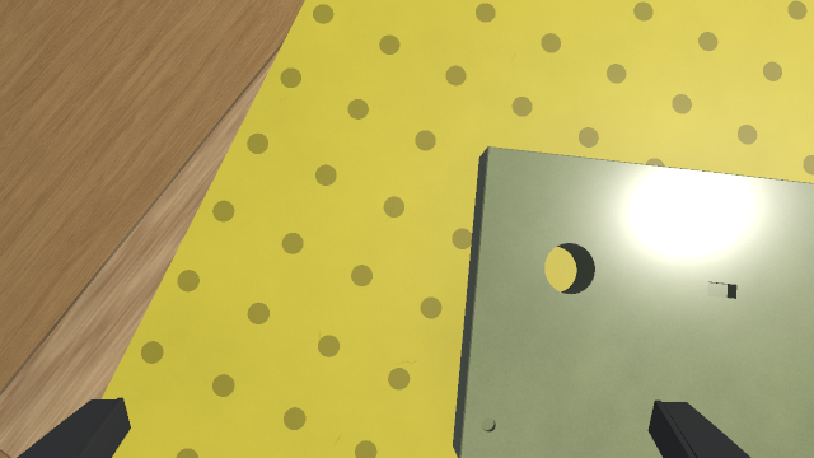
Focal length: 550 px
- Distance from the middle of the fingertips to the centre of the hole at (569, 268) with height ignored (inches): 3
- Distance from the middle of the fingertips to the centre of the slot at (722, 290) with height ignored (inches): 5
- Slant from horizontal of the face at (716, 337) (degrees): 0
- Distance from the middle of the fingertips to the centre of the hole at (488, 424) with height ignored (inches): 2
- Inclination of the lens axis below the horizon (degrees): 84
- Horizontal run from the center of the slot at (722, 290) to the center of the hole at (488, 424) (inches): 4
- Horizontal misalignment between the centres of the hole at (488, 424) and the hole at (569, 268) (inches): 3
